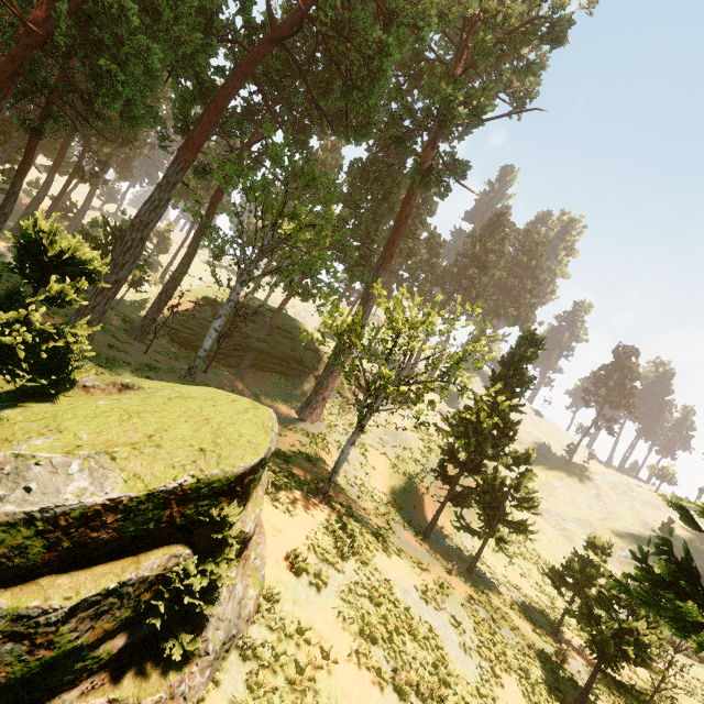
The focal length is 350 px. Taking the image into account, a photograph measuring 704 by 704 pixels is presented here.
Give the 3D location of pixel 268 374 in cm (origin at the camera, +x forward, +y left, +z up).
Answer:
(3838, 905, -246)

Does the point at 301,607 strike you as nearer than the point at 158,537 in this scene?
No

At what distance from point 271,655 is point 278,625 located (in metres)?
0.66

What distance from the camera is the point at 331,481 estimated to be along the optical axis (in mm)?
14656

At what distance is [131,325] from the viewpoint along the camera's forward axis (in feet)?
94.6

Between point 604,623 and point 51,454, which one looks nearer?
point 51,454

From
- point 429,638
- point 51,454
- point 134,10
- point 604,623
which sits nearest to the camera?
point 51,454

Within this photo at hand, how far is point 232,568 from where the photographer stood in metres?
6.78

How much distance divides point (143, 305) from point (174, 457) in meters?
38.8

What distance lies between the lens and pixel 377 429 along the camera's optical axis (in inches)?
1268

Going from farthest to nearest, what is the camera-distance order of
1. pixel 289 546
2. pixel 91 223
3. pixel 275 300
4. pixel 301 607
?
1. pixel 275 300
2. pixel 91 223
3. pixel 289 546
4. pixel 301 607

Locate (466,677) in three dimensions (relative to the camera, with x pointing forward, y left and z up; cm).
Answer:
(1151, -376, -1063)

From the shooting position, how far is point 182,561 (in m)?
6.04

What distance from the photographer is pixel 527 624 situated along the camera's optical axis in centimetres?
1955

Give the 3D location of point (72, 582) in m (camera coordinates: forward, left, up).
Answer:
(4.94, 3.93, -3.24)

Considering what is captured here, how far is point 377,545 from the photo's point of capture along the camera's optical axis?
47.3 ft

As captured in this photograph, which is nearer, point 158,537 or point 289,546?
point 158,537

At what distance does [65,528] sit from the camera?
469 cm

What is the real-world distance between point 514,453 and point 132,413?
23.2 meters

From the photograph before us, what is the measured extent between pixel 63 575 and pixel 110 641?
5.29 feet

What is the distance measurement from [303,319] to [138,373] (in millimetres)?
46218

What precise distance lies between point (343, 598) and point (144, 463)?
802 cm

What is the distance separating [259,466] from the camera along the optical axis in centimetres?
700
